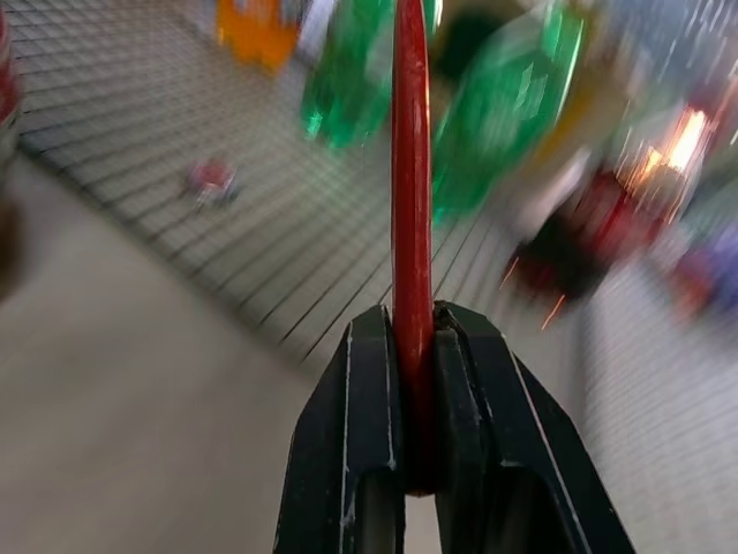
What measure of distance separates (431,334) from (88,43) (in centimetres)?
31.0

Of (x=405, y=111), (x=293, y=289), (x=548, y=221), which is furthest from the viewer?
(x=548, y=221)

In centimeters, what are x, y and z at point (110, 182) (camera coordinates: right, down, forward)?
(-12.3, -4.4, 21.7)

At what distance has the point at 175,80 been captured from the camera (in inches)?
11.84

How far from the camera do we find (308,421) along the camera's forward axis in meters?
0.07

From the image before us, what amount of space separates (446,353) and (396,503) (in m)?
0.02

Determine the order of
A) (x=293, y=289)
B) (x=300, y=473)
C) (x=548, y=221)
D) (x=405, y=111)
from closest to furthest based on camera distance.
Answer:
1. (x=300, y=473)
2. (x=405, y=111)
3. (x=293, y=289)
4. (x=548, y=221)

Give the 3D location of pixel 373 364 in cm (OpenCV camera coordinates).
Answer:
(0.1, 1.4, 7.2)

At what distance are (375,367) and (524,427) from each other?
0.075 feet

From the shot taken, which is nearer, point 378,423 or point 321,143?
point 378,423

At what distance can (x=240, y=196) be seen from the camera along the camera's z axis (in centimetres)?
25.7

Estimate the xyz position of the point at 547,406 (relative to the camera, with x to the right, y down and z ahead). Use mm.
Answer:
(26, 19, 65)

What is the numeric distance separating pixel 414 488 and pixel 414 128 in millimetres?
64

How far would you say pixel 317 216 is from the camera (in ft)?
0.92

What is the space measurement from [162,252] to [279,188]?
0.09 metres

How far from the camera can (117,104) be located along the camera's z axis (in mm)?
256

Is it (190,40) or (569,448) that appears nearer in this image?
(569,448)

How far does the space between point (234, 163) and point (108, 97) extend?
77 mm

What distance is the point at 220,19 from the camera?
328mm

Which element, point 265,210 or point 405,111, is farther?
point 265,210

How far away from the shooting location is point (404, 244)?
0.262 feet

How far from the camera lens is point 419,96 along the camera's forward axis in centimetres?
9.0

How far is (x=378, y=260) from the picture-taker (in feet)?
0.92
